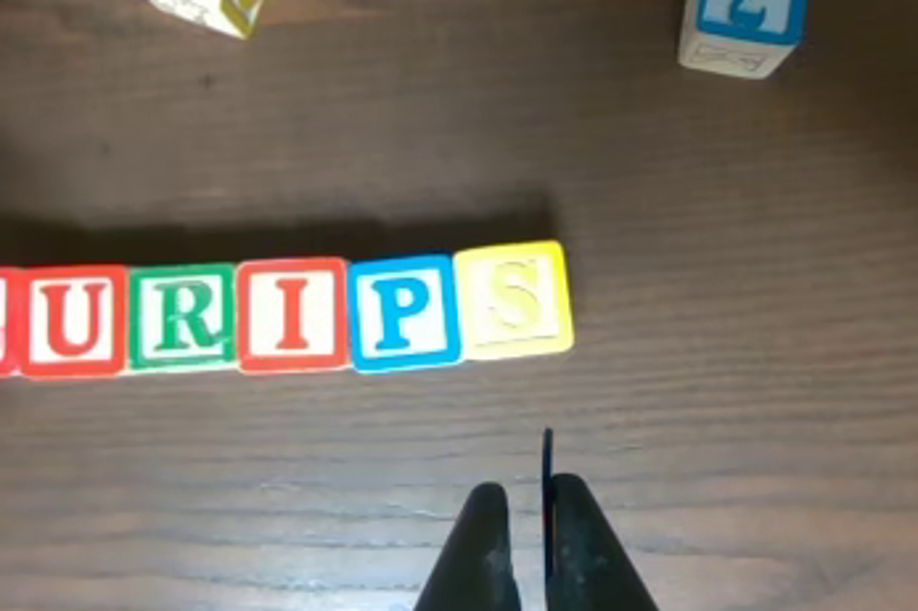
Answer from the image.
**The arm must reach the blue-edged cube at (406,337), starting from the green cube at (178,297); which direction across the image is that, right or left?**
Right

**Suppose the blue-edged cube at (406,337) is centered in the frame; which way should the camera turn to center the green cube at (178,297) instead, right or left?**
Left

